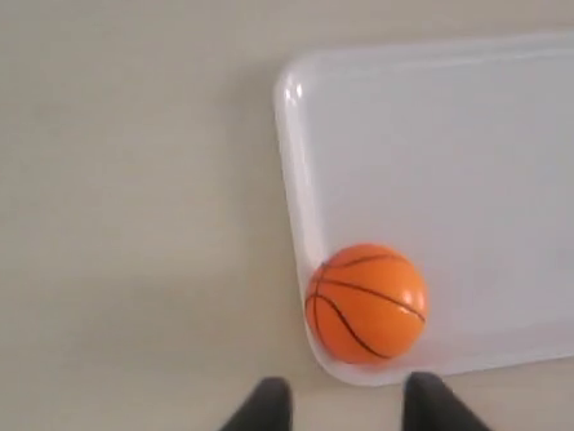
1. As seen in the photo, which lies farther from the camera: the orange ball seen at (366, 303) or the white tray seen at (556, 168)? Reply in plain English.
Of the orange ball seen at (366, 303) and the white tray seen at (556, 168), the more distant from the viewpoint is the white tray.
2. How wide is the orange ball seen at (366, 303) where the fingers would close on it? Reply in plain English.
The physical width of the orange ball seen at (366, 303) comes out to 5.6 centimeters.
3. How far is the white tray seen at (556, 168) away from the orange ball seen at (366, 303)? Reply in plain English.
The distance of the white tray seen at (556, 168) from the orange ball seen at (366, 303) is about 16.3 centimeters.
